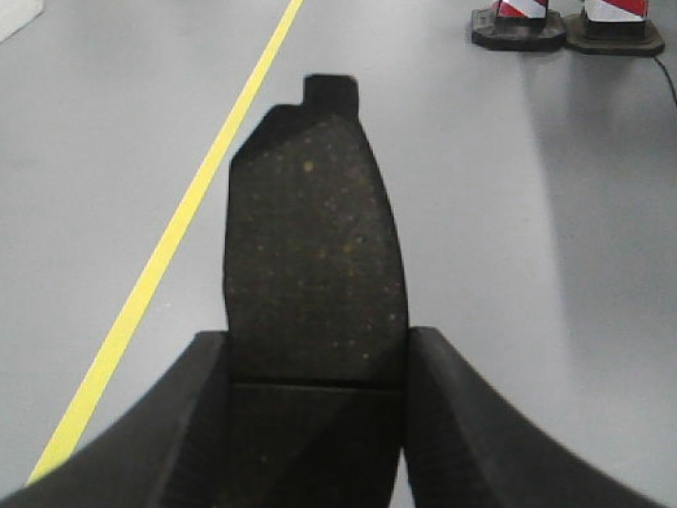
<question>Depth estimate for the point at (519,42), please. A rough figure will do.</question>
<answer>I'd say 2.5 meters.</answer>
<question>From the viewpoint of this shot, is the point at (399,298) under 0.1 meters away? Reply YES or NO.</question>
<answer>NO</answer>
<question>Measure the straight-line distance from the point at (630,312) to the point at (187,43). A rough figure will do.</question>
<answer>Roughly 2.0 meters in a straight line.</answer>
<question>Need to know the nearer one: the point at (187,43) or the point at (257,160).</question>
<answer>The point at (257,160) is closest.</answer>
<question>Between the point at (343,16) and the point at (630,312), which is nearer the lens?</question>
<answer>The point at (630,312).</answer>
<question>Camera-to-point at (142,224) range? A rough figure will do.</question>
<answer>It's roughly 1.7 meters from the lens.</answer>
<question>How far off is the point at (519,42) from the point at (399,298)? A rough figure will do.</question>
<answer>About 2.6 meters.</answer>
